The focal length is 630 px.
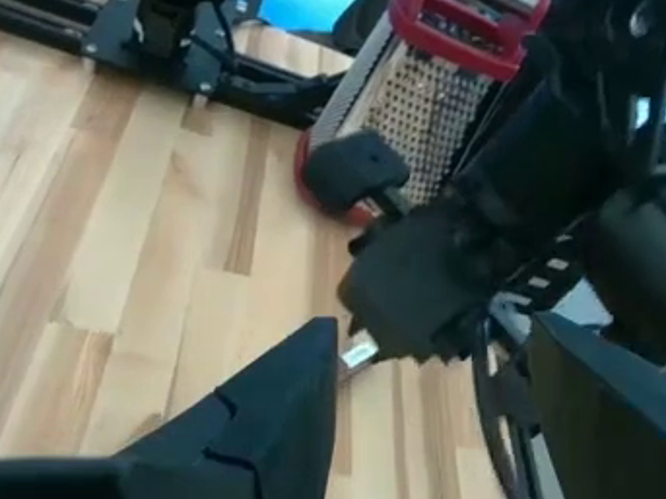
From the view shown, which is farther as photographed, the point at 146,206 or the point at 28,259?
the point at 146,206

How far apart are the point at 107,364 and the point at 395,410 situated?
212 millimetres

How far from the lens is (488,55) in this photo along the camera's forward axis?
0.50 meters

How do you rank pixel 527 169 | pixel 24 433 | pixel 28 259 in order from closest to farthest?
pixel 527 169 → pixel 24 433 → pixel 28 259

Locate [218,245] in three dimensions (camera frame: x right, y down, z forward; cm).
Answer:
(-9.4, -0.4, 53.3)

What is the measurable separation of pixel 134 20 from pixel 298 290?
326 millimetres

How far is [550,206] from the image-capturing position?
0.877ft

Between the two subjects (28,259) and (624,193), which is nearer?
(624,193)

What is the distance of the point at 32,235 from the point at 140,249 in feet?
0.25

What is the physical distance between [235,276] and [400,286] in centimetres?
26.5

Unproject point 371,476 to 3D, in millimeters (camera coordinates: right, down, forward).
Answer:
(28, 161, 447)

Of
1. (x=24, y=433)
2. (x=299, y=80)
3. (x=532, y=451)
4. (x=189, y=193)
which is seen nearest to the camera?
(x=24, y=433)

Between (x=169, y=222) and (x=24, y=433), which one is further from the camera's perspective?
(x=169, y=222)

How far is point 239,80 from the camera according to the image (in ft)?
2.13

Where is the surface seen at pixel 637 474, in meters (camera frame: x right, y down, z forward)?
(0.035, 0.026, 0.069)

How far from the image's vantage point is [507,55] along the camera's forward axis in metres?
0.51

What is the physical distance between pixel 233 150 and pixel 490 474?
0.37 metres

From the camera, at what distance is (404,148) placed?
57.8 centimetres

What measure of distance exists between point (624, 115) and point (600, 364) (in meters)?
0.18

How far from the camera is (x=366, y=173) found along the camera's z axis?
338 mm

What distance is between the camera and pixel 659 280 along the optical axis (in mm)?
224

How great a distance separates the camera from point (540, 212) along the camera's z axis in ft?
0.89

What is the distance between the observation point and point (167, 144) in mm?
588
